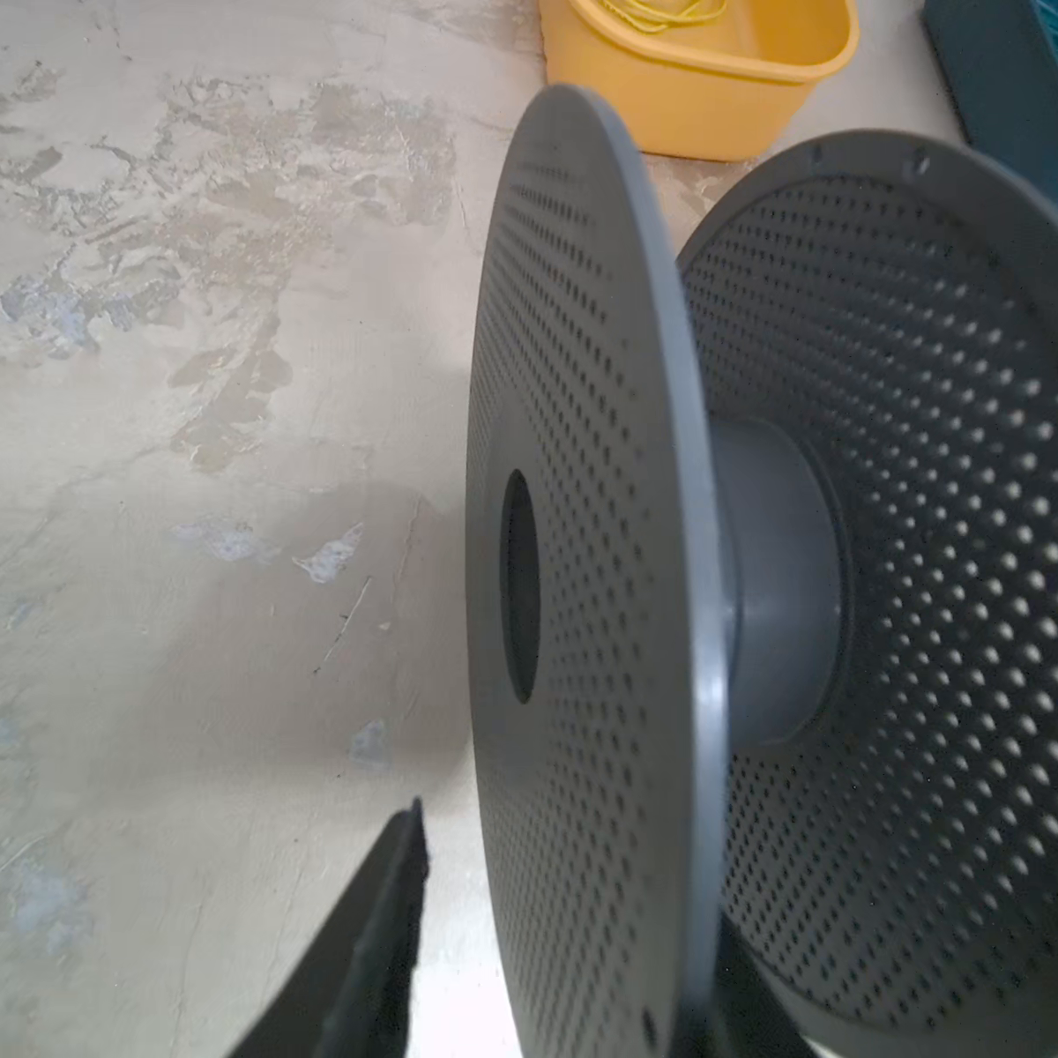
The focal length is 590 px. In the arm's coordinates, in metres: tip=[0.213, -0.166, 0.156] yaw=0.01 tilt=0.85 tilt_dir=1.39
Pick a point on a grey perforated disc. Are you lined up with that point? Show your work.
Grey perforated disc: pixel (1024, 516)
Spot straight below the gripper: (444, 796)
Offset right in the picture: about 0.070 m
Offset up in the picture: about 0.044 m
Picture right, in the arm's axes = (cos(yaw), sin(yaw)) = (cos(0.01), sin(0.01)) = (1.000, 0.010)
Picture up, in the arm's axes = (-sin(yaw), cos(yaw)) = (-0.010, 1.000)
Move = offset right * picture right + offset up * picture up = 0.070 * (1.000, 0.010) + 0.044 * (-0.010, 1.000) = (0.070, 0.045) m
New position = tip + move = (0.213, -0.166) + (0.070, 0.045) = (0.283, -0.121) m
Distance to move = sqrt(0.070^2 + 0.045^2) = 0.083 m
Lined up (within 0.02 m)? 0.083 >= 0.02, so no
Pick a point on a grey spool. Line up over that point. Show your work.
Grey spool: pixel (912, 589)
Spot straight below the gripper: (444, 796)
Offset right in the picture: about 0.067 m
Offset up in the picture: about 0.038 m
Picture right, in the arm's axes = (cos(yaw), sin(yaw)) = (cos(0.01), sin(0.01)) = (1.000, 0.010)
Picture up, in the arm's axes = (-sin(yaw), cos(yaw)) = (-0.010, 1.000)
Move = offset right * picture right + offset up * picture up = 0.067 * (1.000, 0.010) + 0.038 * (-0.010, 1.000) = (0.067, 0.039) m
New position = tip + move = (0.213, -0.166) + (0.067, 0.039) = (0.280, -0.127) m
Distance to move = sqrt(0.067^2 + 0.039^2) = 0.078 m
Lined up already (within 0.02 m)? 0.078 >= 0.02, so no
